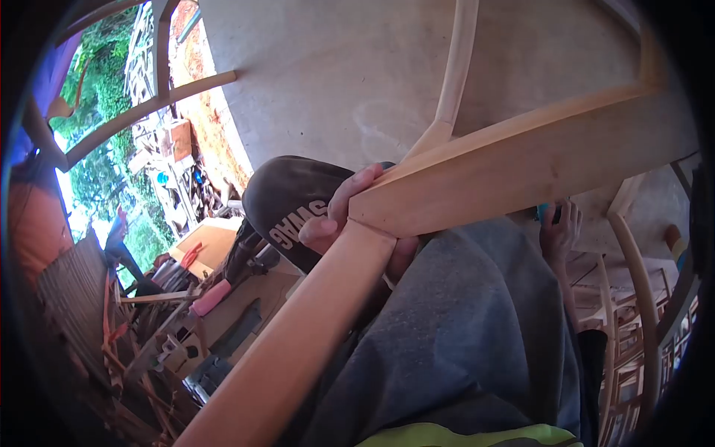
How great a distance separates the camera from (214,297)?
35.65 inches

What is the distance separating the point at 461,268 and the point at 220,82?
3.249 feet

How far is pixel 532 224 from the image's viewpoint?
0.463m

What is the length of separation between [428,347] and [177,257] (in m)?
2.835

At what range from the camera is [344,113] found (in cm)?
57.1

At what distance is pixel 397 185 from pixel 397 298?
0.072m

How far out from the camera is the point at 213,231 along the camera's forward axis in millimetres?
2307

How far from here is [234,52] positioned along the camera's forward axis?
1.844ft

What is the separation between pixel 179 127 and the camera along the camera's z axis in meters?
2.209

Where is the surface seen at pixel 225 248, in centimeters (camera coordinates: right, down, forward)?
(-133.0, 28.1, 199.2)

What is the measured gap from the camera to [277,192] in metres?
0.307

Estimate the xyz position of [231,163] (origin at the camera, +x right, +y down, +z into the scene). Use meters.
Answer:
(-1.515, -0.679, 2.355)

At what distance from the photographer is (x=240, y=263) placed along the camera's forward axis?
3.468ft

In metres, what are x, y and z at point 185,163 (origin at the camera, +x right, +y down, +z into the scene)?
(-2.829, -0.917, 2.846)

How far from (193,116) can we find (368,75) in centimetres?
299.4

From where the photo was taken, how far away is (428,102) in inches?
18.14
